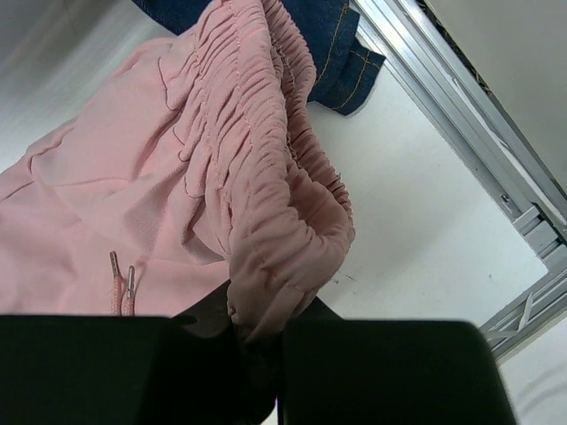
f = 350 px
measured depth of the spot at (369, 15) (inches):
10
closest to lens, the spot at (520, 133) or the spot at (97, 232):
spot at (97, 232)
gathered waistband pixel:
(275, 194)
